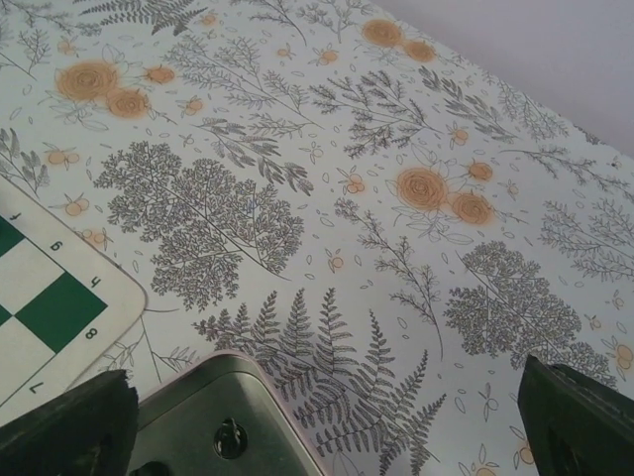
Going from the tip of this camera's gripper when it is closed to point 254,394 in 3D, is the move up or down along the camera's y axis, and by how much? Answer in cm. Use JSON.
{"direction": "down", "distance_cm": 5.4}

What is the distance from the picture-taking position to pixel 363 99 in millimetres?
365

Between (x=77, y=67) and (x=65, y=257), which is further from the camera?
(x=77, y=67)

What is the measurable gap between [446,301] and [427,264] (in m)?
0.029

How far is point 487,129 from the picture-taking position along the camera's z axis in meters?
0.363

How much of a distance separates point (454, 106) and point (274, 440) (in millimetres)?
303

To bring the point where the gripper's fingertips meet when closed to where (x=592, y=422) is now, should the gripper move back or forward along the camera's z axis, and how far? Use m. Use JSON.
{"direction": "back", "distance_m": 0.023}

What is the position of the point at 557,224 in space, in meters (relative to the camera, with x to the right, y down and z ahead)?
(0.186, -0.010, 0.322)

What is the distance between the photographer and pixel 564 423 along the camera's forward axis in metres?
0.083

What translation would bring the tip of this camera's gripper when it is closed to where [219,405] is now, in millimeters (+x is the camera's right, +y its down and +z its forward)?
(-59, 58, 141)

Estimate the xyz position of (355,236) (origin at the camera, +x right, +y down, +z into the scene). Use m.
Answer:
(0.027, -0.001, 0.301)

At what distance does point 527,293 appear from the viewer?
29.2 centimetres

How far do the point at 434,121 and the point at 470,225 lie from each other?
0.103 metres

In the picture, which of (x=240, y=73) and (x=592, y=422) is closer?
(x=592, y=422)

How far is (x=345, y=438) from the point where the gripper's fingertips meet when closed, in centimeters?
16.4

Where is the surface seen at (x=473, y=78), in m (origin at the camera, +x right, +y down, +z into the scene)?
(0.145, -0.148, 0.391)

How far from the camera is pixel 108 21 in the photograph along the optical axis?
380 millimetres

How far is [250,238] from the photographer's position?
11.52 inches

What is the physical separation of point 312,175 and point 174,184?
3.94 inches

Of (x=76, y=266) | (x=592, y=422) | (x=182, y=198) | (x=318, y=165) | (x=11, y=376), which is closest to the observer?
(x=592, y=422)

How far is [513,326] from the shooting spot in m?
0.280

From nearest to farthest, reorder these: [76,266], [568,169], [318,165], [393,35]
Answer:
1. [76,266]
2. [318,165]
3. [568,169]
4. [393,35]

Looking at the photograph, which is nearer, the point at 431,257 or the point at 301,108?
the point at 431,257

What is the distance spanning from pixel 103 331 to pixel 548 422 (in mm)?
241

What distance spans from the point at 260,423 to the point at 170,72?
0.285 m

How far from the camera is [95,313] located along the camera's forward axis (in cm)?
25.8

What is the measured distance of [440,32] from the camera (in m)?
0.410
